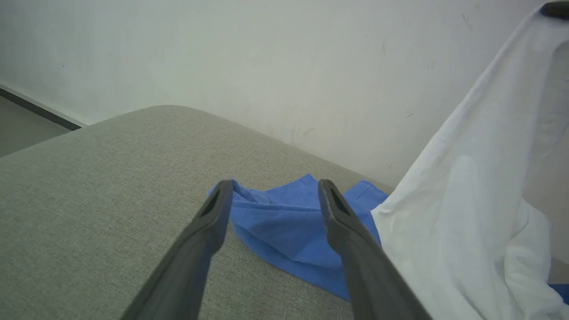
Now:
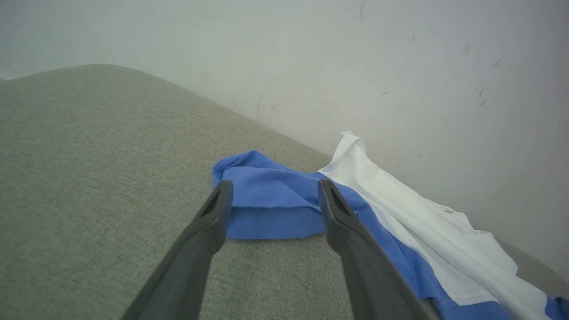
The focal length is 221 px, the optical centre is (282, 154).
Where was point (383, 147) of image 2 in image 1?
[413, 163]
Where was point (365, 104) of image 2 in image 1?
[392, 124]
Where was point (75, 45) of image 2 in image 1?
[135, 87]
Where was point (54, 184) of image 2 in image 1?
[161, 200]
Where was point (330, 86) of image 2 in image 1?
[357, 110]
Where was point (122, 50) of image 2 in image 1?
[175, 89]
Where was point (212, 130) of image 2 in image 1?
[262, 155]
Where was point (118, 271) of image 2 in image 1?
[218, 262]
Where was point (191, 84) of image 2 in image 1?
[233, 115]
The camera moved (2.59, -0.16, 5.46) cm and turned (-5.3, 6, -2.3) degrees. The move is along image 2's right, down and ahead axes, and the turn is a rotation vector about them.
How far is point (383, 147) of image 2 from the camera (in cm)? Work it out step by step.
In image 1: (413, 163)
Lens distortion: small
Without the rotation = (413, 163) rotated by (5.3, -6, 2.3) degrees = (383, 147)
Disparity in x = 383 - 383 = 0 px, too small to triangulate
Depth by eye ≈ 51.0 cm
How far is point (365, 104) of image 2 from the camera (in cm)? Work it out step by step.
In image 1: (392, 124)
Lens distortion: small
Without the rotation = (392, 124) rotated by (5.3, -6, 2.3) degrees = (367, 109)
Disparity in y = 109 - 104 = 5 px, too small to triangulate
Depth by eye ≈ 47.0 cm
